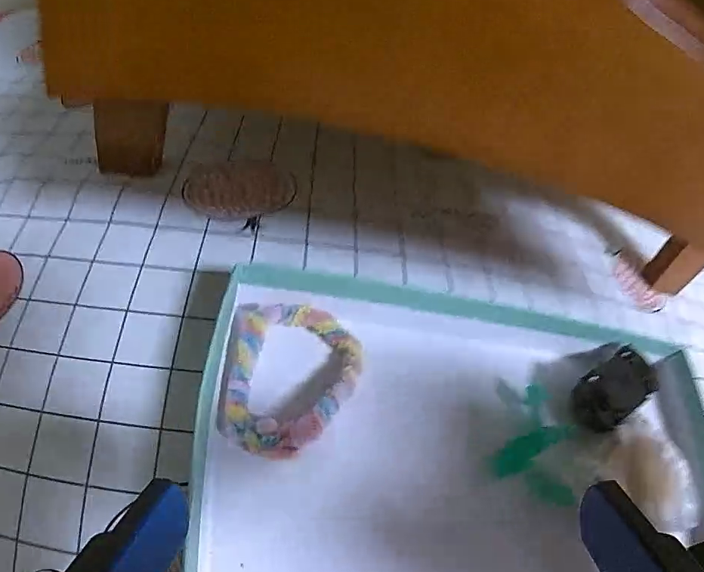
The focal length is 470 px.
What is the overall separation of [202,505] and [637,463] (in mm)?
199

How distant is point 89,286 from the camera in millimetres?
210

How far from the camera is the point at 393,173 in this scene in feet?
1.073

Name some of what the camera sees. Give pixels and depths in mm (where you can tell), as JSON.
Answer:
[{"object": "toy car", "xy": [612, 391], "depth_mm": 215}, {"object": "drawer", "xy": [459, 20]}]

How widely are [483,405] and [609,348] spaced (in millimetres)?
100

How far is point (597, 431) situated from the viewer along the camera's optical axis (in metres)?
0.209

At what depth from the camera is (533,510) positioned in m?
0.188

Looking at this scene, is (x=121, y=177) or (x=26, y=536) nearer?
(x=26, y=536)

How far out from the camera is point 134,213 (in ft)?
0.807

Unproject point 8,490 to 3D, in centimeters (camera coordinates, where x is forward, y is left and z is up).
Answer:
(13.9, 14.5, -7.7)

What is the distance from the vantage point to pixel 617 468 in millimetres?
180

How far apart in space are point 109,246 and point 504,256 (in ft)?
0.801

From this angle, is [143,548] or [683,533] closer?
[143,548]

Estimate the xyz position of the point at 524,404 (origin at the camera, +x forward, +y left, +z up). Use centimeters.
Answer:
(22.5, -9.0, -6.1)

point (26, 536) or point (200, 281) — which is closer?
point (26, 536)

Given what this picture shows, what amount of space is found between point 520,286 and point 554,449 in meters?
0.118

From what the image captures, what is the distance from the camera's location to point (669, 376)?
0.258 meters

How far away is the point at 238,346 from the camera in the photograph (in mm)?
196
